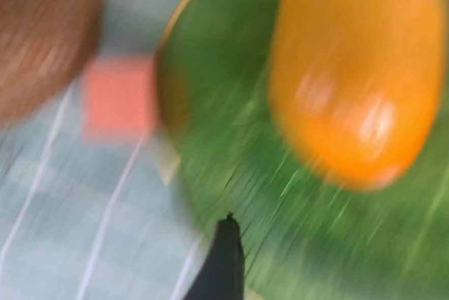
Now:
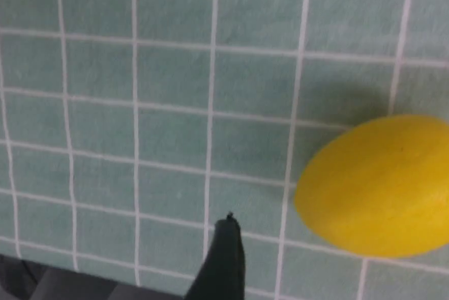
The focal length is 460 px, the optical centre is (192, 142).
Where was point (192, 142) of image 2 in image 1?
out of view
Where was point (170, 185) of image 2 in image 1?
out of view
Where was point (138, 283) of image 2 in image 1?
out of view
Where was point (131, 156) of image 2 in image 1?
out of view
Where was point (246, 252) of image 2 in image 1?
out of view
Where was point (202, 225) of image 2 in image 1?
out of view
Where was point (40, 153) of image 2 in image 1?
out of view
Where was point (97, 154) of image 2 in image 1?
out of view
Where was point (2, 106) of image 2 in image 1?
out of view
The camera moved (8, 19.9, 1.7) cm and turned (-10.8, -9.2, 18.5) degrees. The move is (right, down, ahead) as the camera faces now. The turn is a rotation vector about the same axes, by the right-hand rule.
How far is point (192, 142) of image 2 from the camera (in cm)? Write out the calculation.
Match in image 1: out of view, so can't triangulate
Depth by eye ~ 28.0 cm
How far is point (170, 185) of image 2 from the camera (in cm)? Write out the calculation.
Match in image 1: out of view, so can't triangulate
Depth by eye ~ 29.4 cm
